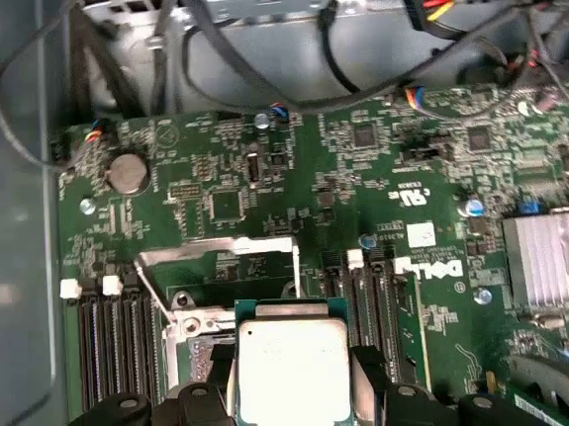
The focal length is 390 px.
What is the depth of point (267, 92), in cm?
16.8
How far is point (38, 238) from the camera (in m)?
0.189
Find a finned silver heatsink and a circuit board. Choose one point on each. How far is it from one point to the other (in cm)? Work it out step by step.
Finned silver heatsink: at (545, 242), depth ≈ 18.3 cm
Circuit board: at (376, 178), depth ≈ 19.9 cm
Difference in the image plane ≈ 8.2 cm
Depth difference = 19.9 − 18.3 = 1.6 cm
Straight-line distance = √(difference in the image plane² + depth difference²) = √(8.2² + 1.6²) = 8.4 cm
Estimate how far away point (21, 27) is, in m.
0.191
